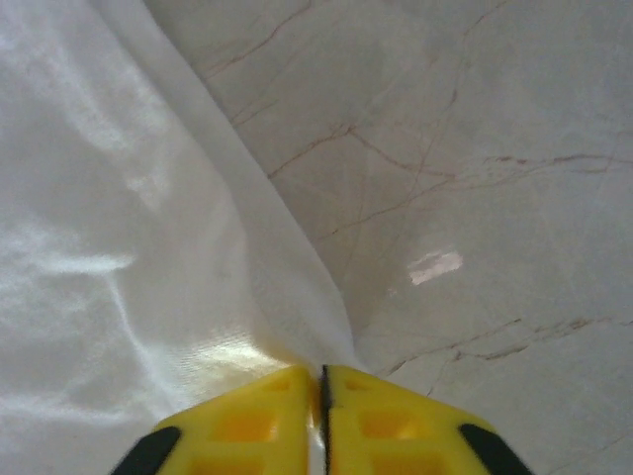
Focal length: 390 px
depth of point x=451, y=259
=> 100 mm
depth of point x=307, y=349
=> 104 mm
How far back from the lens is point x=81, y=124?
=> 88 mm
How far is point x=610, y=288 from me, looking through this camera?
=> 103 mm
